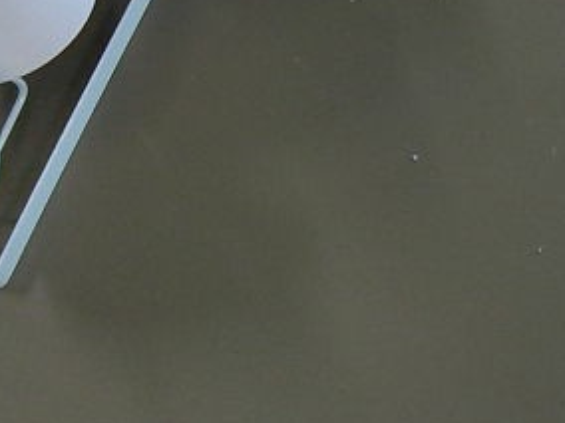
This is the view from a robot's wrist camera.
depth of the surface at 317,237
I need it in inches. Seen from the camera, the surface at 317,237 lies at a depth of 15.7 in.
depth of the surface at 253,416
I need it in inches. Seen from the camera, the surface at 253,416 lies at a depth of 15.5 in.
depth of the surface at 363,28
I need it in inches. Seen from the camera, the surface at 363,28 lies at a depth of 16.0 in.
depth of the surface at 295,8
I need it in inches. Seen from the camera, the surface at 295,8 lies at a depth of 16.3 in.
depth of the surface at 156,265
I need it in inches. Seen from the camera, the surface at 156,265 lies at a depth of 16.2 in.
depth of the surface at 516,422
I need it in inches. Seen from the camera, the surface at 516,422 lies at a depth of 14.7 in.
